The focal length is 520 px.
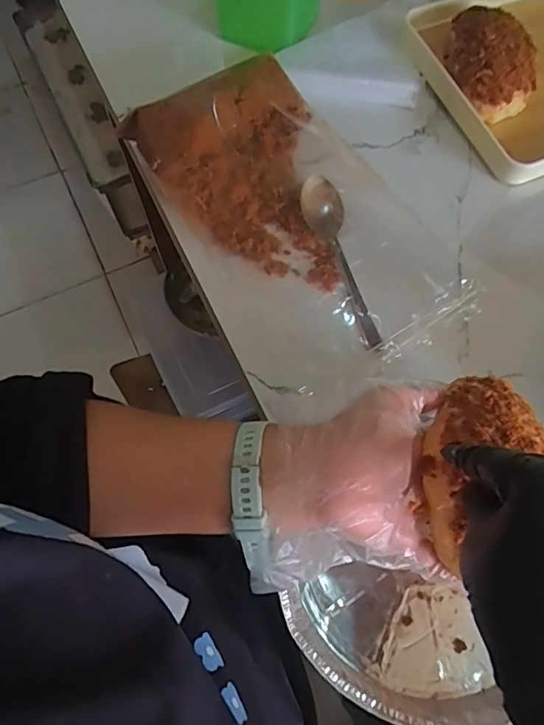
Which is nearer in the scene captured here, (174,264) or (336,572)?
(336,572)

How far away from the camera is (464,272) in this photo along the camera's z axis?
472mm

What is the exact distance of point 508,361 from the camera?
0.442m

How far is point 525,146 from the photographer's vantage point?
0.516 m

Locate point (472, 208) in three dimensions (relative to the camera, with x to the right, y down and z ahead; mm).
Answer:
(192, -148, 500)

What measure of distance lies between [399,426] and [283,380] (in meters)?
0.164

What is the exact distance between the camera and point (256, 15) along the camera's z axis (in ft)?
1.784

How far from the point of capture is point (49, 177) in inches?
61.36

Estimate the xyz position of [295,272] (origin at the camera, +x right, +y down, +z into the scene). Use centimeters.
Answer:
(2.2, -8.2, 47.5)

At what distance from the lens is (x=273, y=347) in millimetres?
443

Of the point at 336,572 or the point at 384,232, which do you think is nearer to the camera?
the point at 336,572

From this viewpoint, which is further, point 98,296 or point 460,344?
point 98,296

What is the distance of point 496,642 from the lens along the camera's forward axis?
0.182 metres

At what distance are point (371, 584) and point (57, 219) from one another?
59.87 inches

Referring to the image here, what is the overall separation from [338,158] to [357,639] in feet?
1.328

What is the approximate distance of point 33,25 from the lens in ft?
2.918

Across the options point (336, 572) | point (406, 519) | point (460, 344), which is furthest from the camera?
point (460, 344)

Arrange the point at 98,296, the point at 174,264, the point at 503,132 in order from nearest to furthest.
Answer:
the point at 503,132
the point at 174,264
the point at 98,296

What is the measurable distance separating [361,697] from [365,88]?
0.540 meters

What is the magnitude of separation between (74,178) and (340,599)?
4.967ft

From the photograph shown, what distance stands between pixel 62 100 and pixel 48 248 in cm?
81.9

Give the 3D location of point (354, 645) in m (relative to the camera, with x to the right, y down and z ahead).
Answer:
(0.057, 0.195, 0.358)

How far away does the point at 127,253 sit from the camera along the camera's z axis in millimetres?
1412
